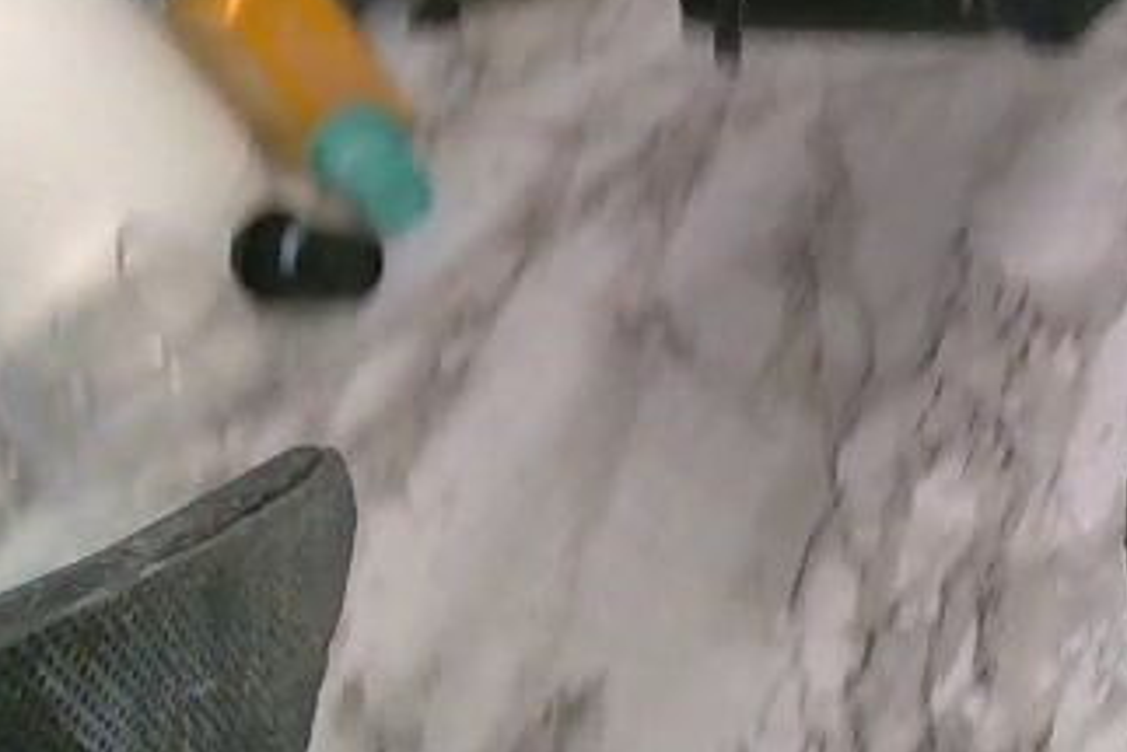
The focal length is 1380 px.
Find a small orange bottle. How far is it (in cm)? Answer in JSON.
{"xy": [278, 50], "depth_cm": 47.2}
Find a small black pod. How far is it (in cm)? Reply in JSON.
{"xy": [302, 260], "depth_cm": 43.9}
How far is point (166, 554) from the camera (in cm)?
10.9
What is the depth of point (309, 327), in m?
0.454
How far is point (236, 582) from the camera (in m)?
0.118
